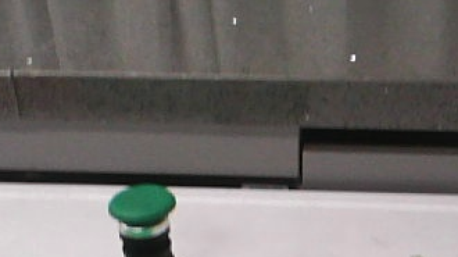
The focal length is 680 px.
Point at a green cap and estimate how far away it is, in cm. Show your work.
Position in the image: (145, 204)
Edges: (108, 204), (174, 204)
Span in the image = 174 - 108 = 66 px
Real span ≈ 3.6 cm
Depth = focal length × real span / span in the image = 680 × 3.6 / 66 = 37.1 cm
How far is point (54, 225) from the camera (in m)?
0.519
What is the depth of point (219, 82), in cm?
51.7
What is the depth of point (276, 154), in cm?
55.9
